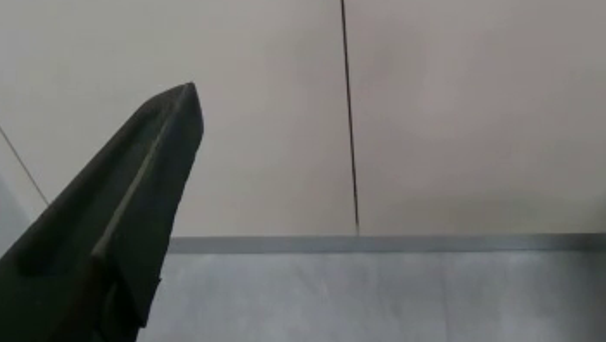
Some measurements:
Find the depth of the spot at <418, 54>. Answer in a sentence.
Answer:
The camera is 57.0 centimeters from the spot at <418, 54>.
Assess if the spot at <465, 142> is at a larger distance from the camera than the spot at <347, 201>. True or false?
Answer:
false
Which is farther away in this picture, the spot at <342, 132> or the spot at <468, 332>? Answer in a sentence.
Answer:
I think the spot at <468, 332>.
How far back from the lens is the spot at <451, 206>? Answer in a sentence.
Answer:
It's roughly 74.9 centimeters from the lens.
